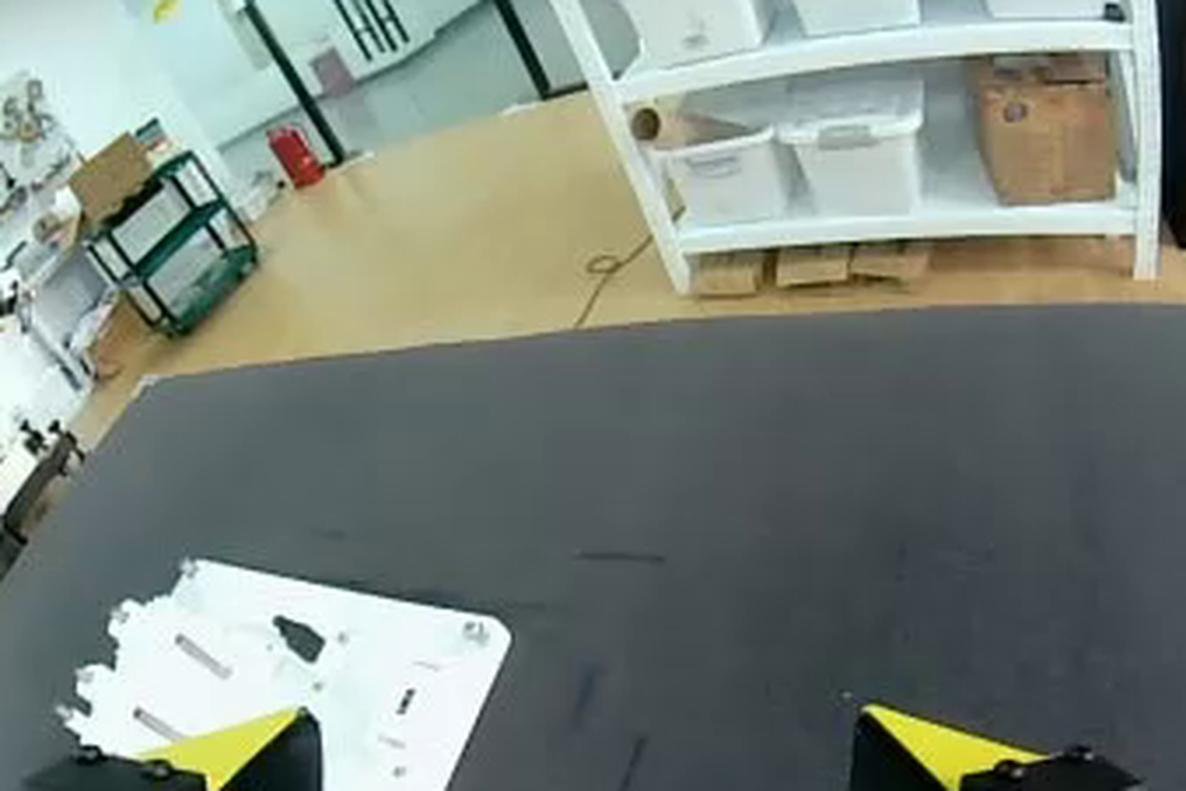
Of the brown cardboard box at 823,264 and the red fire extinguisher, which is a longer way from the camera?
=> the red fire extinguisher
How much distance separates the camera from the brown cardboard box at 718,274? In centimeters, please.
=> 163.0 centimetres
